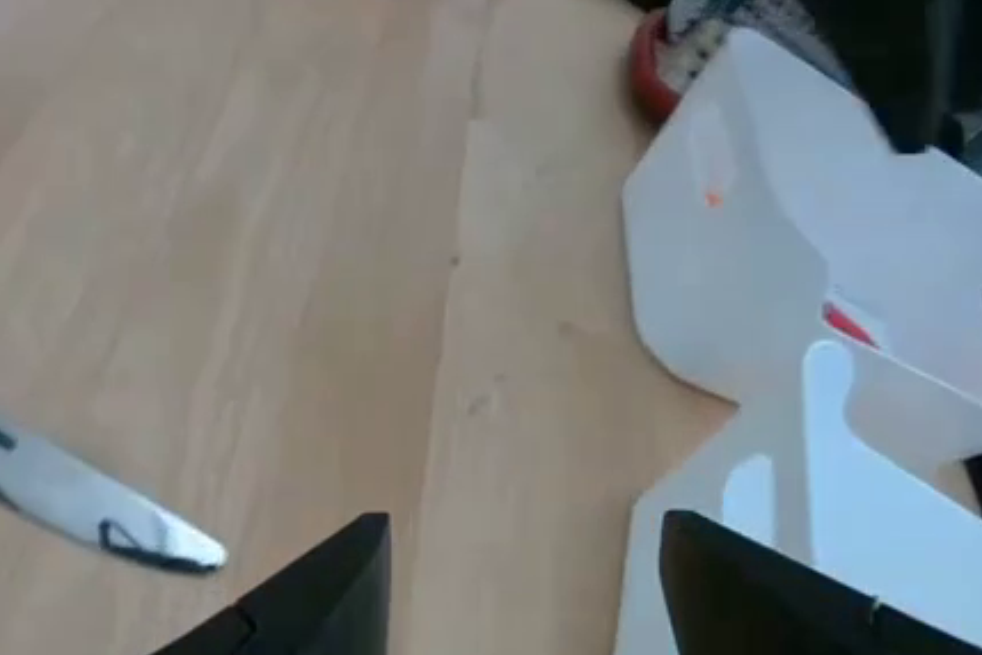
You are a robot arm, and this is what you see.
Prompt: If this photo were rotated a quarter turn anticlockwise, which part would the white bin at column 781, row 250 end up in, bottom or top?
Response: Top.

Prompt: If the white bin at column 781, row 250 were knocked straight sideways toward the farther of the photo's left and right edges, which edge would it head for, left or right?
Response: Left.

